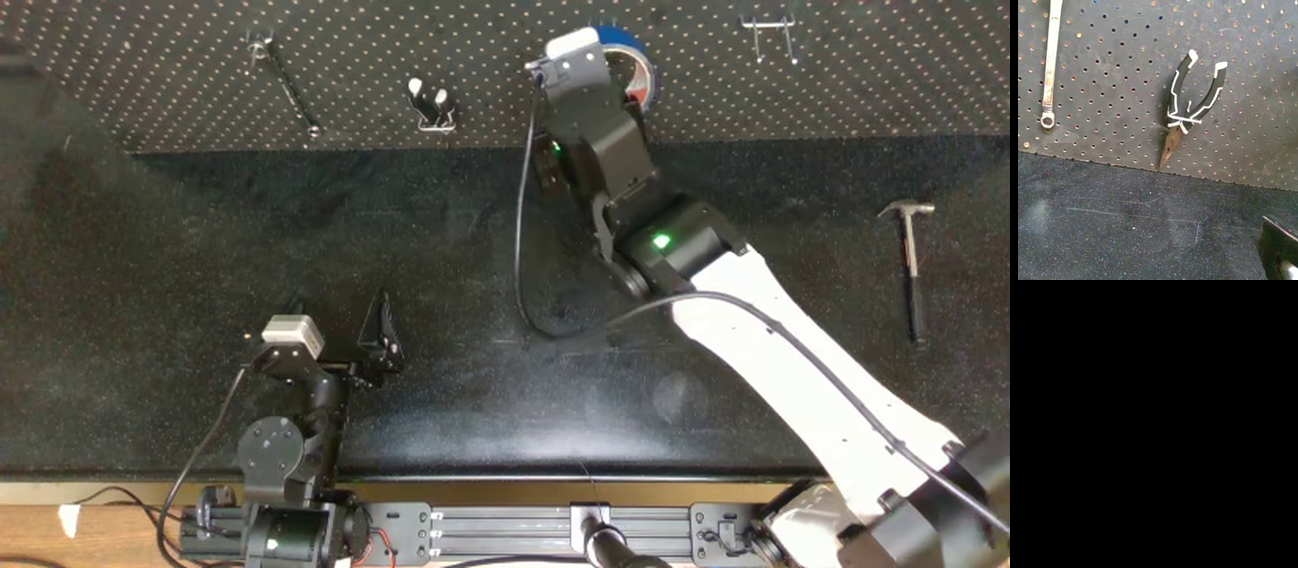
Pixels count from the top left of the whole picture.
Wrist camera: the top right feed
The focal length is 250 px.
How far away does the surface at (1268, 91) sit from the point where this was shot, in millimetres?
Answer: 361 millimetres.
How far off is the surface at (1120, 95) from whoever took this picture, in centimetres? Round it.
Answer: 33 centimetres.
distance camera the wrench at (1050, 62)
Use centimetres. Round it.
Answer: 29 centimetres.
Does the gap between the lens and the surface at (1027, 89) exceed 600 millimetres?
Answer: No.
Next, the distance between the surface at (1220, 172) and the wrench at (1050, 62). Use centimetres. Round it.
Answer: 30 centimetres.
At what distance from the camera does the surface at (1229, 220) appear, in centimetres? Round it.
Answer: 34 centimetres.
